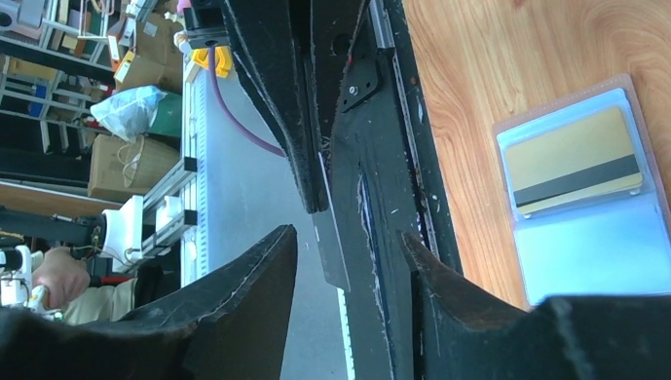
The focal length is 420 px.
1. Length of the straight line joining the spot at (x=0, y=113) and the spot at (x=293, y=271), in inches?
212.8 in
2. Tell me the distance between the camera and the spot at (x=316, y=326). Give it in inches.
19.3 in
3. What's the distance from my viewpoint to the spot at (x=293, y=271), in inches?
5.5 in
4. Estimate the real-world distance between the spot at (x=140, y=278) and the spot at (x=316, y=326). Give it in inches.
29.8 in
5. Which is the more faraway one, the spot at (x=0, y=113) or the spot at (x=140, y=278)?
the spot at (x=0, y=113)
